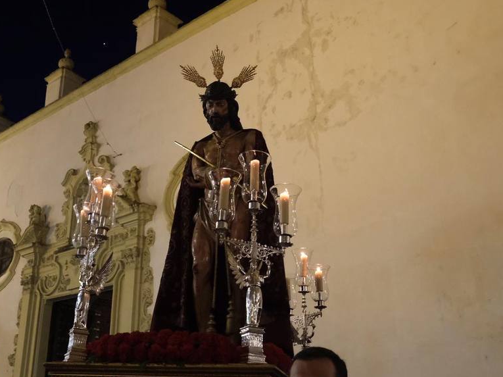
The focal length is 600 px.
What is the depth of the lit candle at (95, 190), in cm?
356.8
